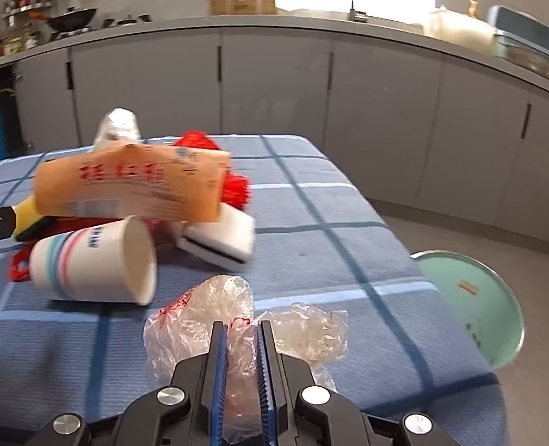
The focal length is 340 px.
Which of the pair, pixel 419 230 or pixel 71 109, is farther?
pixel 71 109

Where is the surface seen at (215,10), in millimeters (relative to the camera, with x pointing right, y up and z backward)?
(-271, 1117, -1482)

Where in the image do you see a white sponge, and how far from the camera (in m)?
[223,234], 0.270 m

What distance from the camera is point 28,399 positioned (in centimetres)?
14.5

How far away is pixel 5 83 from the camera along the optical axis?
1400 millimetres

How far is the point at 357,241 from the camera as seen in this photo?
0.33 meters

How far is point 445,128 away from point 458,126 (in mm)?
57

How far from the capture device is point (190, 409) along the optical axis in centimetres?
6.7

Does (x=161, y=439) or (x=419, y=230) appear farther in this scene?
(x=419, y=230)

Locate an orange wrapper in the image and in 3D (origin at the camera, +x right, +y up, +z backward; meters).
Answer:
(134,188), at (-0.110, 0.029, -0.248)

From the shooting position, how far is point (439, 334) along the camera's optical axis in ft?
0.74

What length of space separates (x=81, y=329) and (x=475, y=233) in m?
1.54

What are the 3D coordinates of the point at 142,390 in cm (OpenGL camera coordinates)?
(-7.7, -10.0, -17.1)

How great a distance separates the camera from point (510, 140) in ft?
3.58

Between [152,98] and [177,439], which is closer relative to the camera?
[177,439]

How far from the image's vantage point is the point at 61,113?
1457 mm

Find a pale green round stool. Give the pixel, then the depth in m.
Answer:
(476, 299), 0.482 m

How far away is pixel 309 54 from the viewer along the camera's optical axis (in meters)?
1.14

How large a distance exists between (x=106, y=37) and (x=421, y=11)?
5.072 feet

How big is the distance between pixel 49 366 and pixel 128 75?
1462 millimetres

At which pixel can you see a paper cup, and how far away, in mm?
(96, 264), 201 mm
